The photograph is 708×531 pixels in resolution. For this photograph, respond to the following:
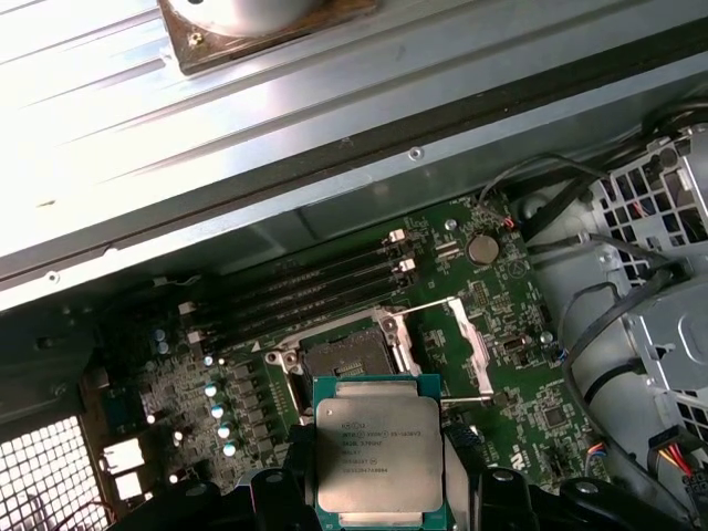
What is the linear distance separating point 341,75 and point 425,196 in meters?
0.120

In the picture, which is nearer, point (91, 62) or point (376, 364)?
point (376, 364)

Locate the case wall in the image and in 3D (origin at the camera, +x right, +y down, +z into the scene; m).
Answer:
(222, 133), at (-0.096, -0.101, 0.320)

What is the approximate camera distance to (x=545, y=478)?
0.954 ft

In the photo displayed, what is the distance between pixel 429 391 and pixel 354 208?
0.118m

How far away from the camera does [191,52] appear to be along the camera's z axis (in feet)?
1.049

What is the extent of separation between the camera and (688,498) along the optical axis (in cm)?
26.9

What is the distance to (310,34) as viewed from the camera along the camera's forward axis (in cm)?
32.1

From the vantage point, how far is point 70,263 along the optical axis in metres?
0.156

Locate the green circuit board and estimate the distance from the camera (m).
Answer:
(503, 290), 0.300 m

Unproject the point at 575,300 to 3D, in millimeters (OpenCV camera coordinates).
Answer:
(159, 21, 311)

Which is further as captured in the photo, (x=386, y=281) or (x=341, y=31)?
(x=341, y=31)

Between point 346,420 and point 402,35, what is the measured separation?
28.3cm

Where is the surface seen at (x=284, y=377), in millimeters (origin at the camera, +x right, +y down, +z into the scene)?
(-47, 73, 298)

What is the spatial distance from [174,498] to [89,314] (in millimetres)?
201

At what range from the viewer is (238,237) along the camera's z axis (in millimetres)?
219

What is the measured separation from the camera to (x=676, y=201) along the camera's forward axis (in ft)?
0.786

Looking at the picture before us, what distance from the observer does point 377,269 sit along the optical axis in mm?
299

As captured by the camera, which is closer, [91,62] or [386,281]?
[386,281]
